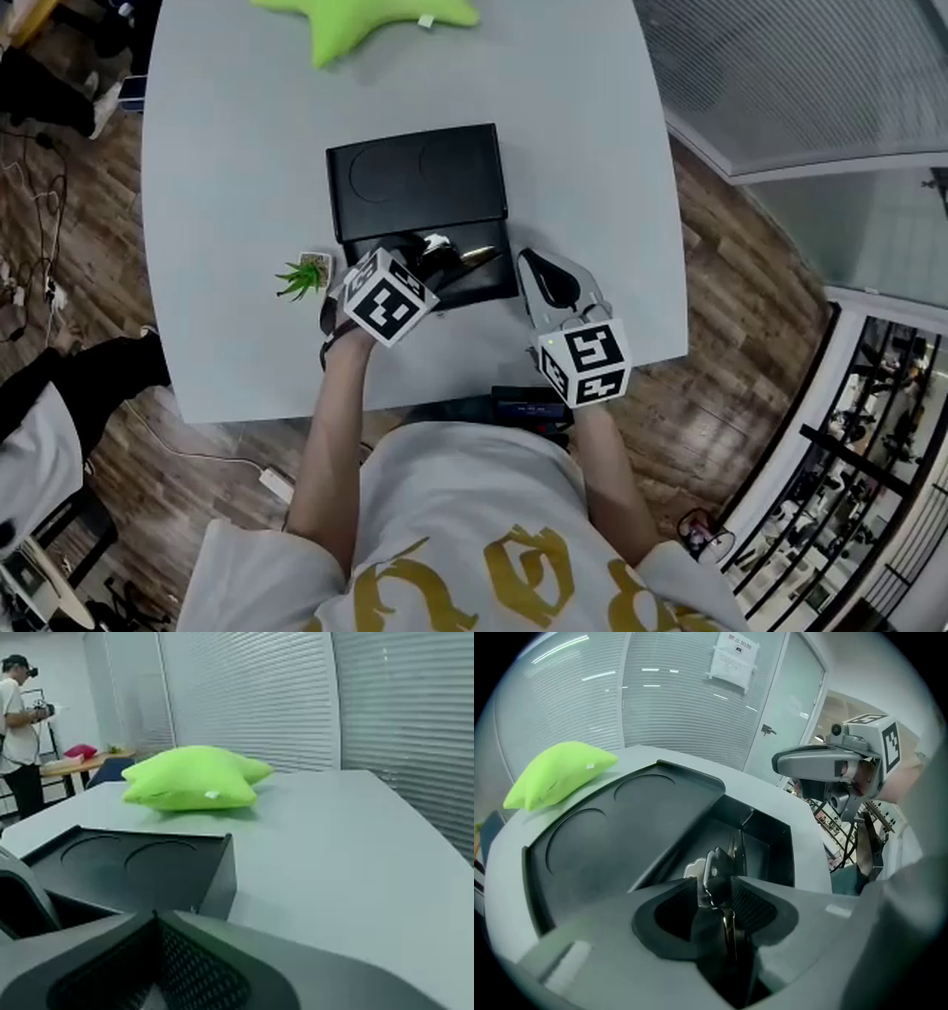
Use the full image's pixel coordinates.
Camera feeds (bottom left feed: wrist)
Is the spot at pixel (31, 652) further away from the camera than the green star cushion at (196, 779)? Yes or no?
Yes.

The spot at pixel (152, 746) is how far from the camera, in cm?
178.3

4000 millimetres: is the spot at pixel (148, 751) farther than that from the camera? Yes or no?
No.

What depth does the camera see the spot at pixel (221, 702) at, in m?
1.112

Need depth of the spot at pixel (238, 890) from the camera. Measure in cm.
31.3

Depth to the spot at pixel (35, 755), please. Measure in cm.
135.8

